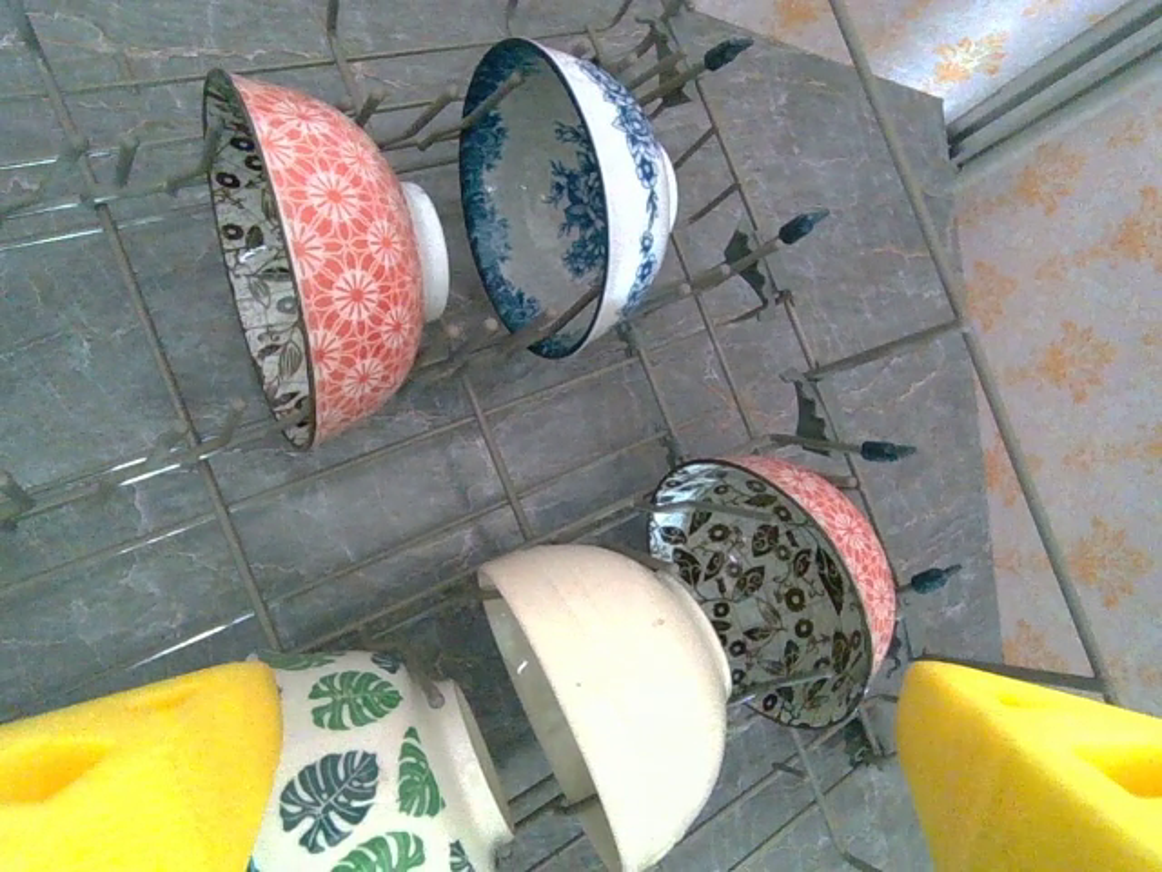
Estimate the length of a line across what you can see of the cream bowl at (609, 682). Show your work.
Actual size ~ 9.7 cm
Opposite edges: (561, 545), (691, 823)
Size in the image = sqrt((691 - 561)**2 + (823 - 545)**2) = 307 px
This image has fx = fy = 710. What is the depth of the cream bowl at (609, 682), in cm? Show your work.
Depth = focal length * actual size / size in the image = 710 * 9.7 / 307 = 22.4 cm
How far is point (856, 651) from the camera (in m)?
0.29
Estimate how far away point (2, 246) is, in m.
0.28
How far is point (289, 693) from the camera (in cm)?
20.5
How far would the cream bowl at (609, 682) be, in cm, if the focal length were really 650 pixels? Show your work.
Depth = focal length * actual size / size in the image = 650 * 9.7 / 307 = 20.5 cm
